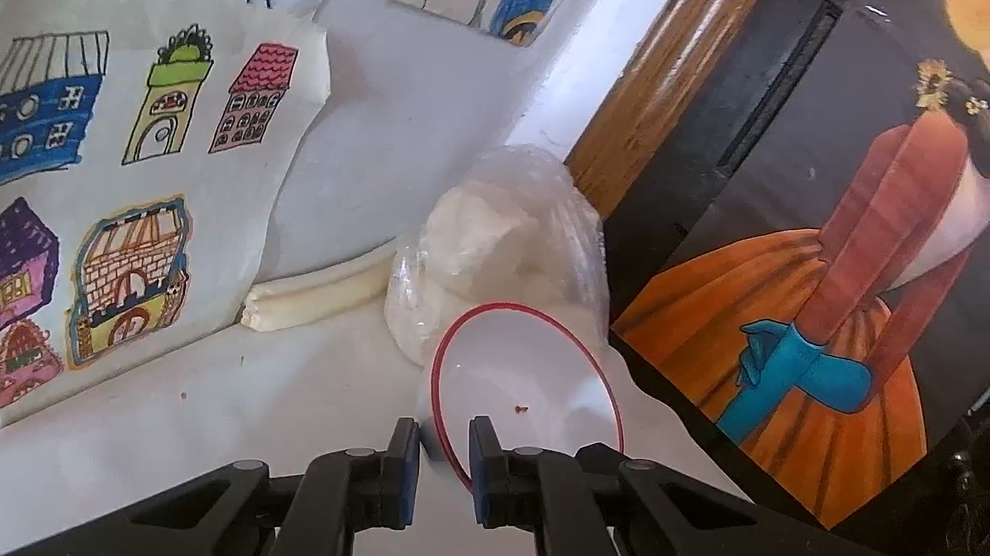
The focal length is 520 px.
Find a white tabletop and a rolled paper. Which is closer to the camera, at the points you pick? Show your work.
White tabletop: pixel (164, 439), depth: about 25.1 cm
Rolled paper: pixel (315, 294), depth: about 37.1 cm
Comparison: 25.1 < 37.1
Answer: white tabletop
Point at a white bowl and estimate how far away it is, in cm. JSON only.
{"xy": [529, 384], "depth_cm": 20.1}
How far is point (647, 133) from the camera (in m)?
0.487
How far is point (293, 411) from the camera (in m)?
0.316
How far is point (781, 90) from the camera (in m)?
0.559
